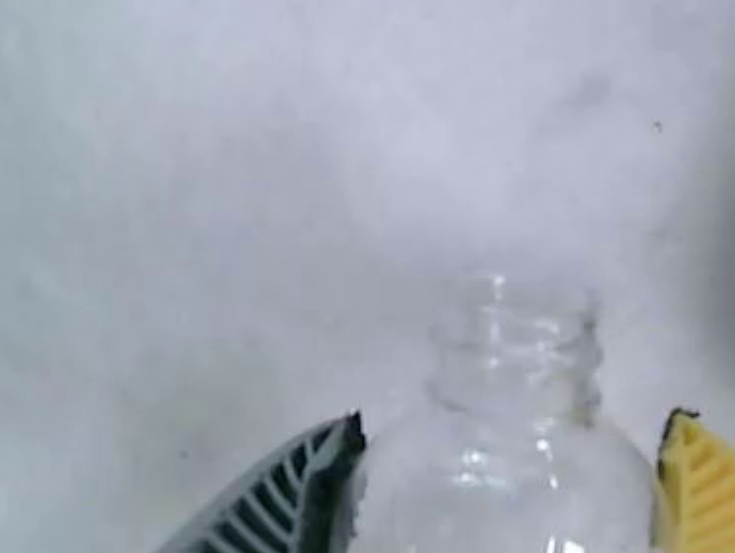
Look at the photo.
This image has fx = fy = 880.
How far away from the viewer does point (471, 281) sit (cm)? 15.5
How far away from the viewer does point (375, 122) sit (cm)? 15.8
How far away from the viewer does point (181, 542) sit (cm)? 10.2
